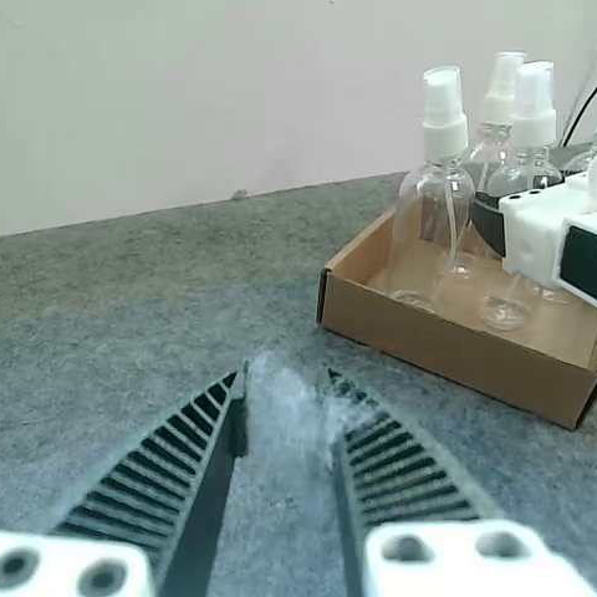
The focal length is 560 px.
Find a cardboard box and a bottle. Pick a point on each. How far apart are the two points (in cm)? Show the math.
Cardboard box: at (551, 367), depth ≈ 26.7 cm
Bottle: at (437, 192), depth ≈ 30.7 cm
Gap across the image ≈ 10.0 cm
Depth gap = 30.7 − 26.7 = 4.0 cm
Distance = √(gap across the image² + depth gap²) = √(10.0² + 4.0²) = 10.8 cm
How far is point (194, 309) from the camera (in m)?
0.357
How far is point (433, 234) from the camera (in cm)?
32.8
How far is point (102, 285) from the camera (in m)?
0.378
